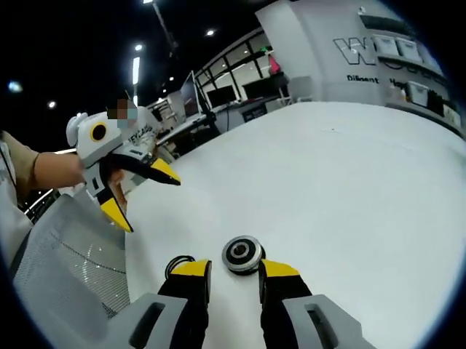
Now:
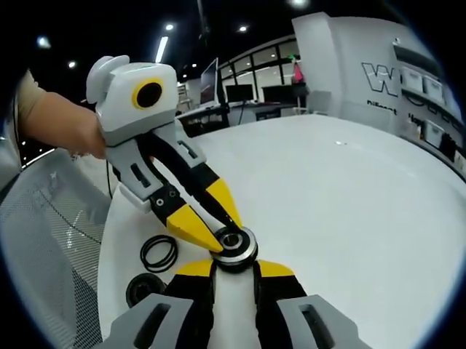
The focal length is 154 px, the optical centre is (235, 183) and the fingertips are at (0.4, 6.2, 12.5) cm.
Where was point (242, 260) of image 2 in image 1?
[250, 265]
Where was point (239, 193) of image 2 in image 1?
[241, 201]
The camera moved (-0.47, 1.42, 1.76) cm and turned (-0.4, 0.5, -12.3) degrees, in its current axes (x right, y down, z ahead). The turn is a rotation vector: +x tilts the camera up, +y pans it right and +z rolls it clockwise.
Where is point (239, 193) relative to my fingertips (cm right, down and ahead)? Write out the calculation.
Match in image 1: (241, 201)
Lens distortion: small
Without the rotation = (241, 201) rotated by (0.4, -0.5, 12.3) degrees = (236, 201)
Disparity in y = 201 − 193 = 8 px, too small to triangulate
Estimated depth ≈ 21.8 cm
Right of the camera ≈ 0.7 cm
Down from the camera ≈ 1.5 cm
From the fingertips = (right, down, depth) − fingertips = (0.7, 1.5, 21.8) − (0.4, 6.2, 12.5) = (0.3, -4.7, 9.3) cm
Between the fingers? no
